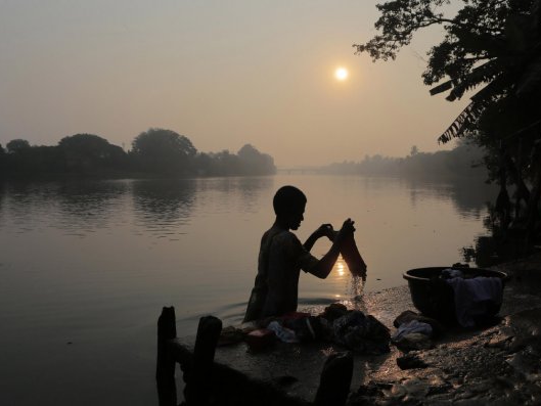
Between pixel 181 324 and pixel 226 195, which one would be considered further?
pixel 226 195

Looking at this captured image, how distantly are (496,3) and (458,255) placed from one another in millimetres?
11527

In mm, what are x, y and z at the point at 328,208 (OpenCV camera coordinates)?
(5176, 460, 48358)

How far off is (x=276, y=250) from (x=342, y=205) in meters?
46.7

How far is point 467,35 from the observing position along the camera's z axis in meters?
19.1

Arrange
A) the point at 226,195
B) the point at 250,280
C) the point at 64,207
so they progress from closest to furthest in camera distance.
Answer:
the point at 250,280 → the point at 64,207 → the point at 226,195

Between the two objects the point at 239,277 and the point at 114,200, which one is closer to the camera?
the point at 239,277

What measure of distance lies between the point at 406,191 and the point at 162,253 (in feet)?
198

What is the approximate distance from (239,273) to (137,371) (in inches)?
350

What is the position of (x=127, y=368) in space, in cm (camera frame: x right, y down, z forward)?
(-250, 289, 947)

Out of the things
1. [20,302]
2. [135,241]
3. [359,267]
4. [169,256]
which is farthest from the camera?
[135,241]

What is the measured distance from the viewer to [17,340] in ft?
36.0

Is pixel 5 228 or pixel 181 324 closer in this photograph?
pixel 181 324

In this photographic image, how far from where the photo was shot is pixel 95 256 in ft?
69.3

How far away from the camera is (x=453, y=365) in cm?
523

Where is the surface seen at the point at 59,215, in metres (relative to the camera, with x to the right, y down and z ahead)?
(-14.49, 0.85, 37.25)

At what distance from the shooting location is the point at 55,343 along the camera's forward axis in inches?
424

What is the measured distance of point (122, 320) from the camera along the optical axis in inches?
490

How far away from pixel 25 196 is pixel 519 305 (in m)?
55.2

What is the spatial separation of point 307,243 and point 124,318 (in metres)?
7.42

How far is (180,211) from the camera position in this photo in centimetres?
4278

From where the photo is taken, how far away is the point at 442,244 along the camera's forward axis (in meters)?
24.9

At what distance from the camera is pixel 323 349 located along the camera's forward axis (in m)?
5.91
